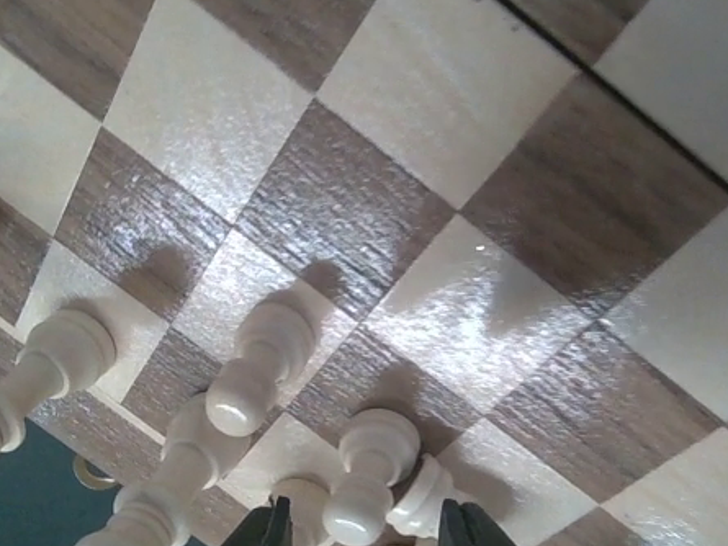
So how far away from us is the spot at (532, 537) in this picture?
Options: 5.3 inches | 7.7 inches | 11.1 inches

5.3 inches

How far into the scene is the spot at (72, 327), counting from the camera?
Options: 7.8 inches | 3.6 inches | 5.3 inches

5.3 inches

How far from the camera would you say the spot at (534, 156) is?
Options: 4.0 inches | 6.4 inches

4.0 inches

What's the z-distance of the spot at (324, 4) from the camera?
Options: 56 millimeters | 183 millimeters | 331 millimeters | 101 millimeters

101 millimeters

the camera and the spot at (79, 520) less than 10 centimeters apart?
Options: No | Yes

No

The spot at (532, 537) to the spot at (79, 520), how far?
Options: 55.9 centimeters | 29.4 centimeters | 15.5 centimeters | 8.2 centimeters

15.5 centimeters

